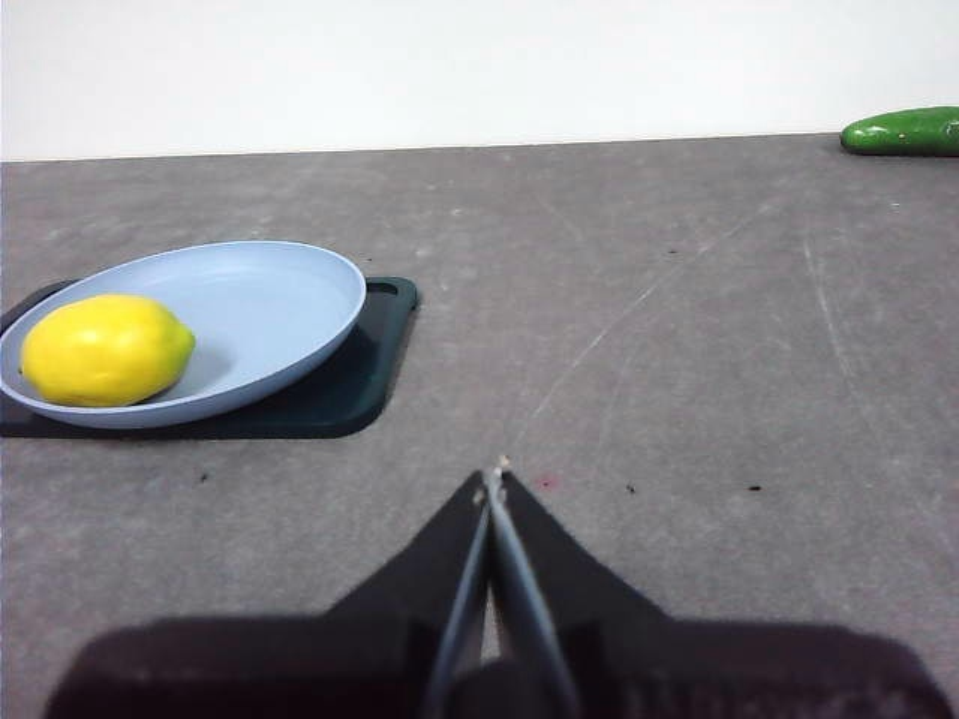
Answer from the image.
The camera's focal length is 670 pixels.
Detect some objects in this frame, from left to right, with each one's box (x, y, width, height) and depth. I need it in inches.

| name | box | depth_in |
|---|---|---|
| light blue plate | [0, 241, 366, 187] | 16.7 |
| black tray | [0, 277, 418, 162] | 14.1 |
| yellow lemon | [21, 294, 174, 113] | 12.7 |
| green cucumber | [841, 106, 118, 50] | 24.5 |

